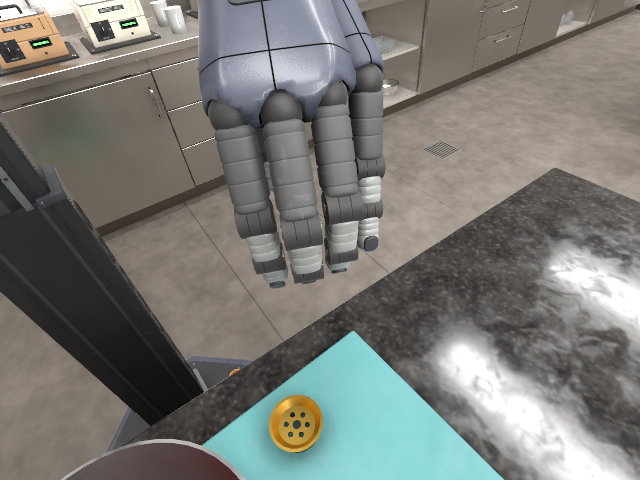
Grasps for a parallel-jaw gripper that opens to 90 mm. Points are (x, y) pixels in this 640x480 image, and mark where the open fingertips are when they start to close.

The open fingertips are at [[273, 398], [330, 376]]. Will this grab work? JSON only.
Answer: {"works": false, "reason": "slips"}

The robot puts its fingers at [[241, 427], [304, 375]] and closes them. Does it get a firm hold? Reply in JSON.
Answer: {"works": false, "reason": "slips"}

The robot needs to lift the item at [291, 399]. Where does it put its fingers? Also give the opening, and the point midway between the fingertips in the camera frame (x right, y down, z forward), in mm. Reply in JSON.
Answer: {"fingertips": [[263, 444], [331, 412]], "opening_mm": 80, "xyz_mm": [-24, 207, 395]}

